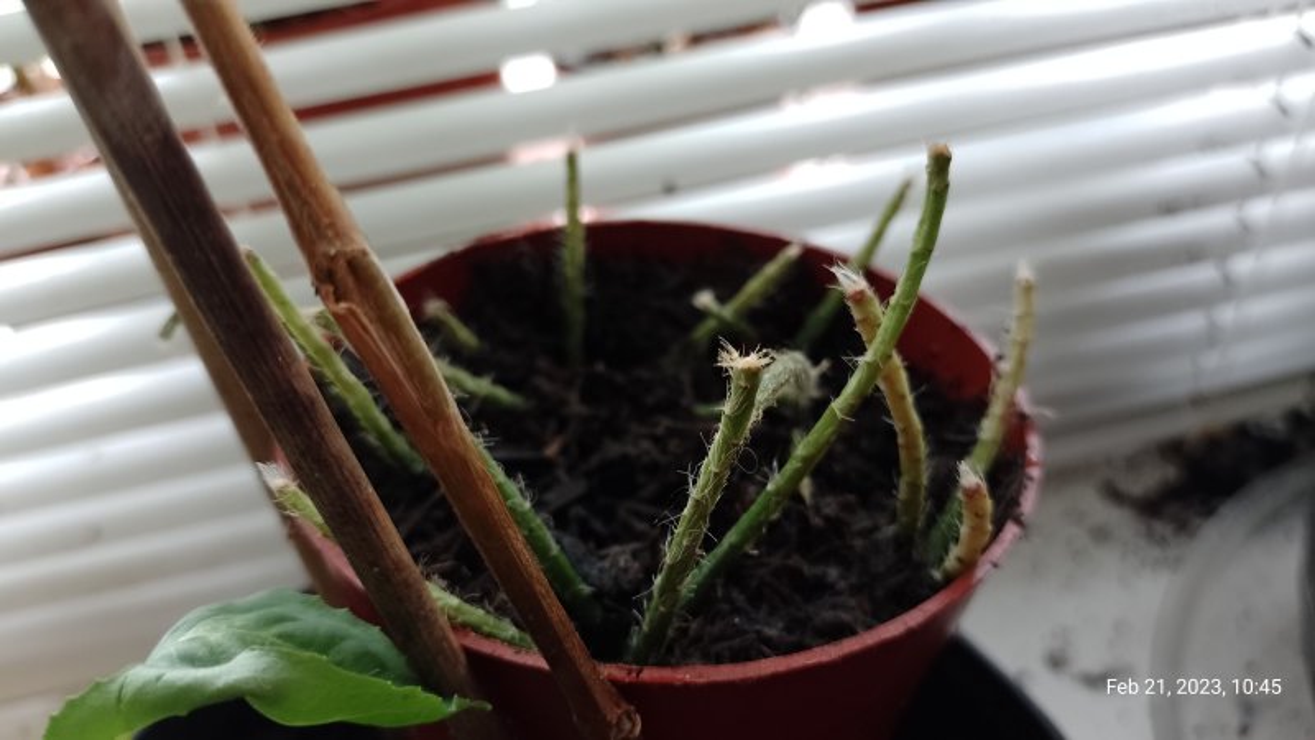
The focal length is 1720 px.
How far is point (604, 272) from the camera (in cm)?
34.5
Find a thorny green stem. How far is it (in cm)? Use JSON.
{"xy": [844, 398], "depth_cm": 25.4}
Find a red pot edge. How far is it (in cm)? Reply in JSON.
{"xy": [789, 660], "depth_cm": 25.3}
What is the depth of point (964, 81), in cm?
36.9
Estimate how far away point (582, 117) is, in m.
0.349
